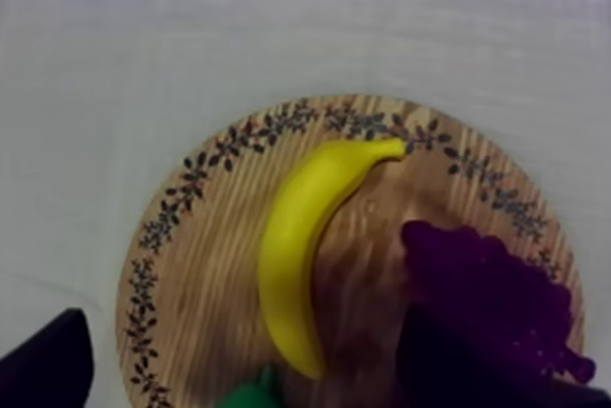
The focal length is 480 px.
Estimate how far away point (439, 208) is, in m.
0.282
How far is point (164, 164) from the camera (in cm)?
34.7
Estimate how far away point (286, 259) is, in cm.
28.2
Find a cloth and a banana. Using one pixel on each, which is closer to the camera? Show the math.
Cloth: at (123, 77), depth ≈ 36.0 cm
Banana: at (324, 179), depth ≈ 27.7 cm
Compare the depths: 27.7 < 36.0
Closer to the camera: banana
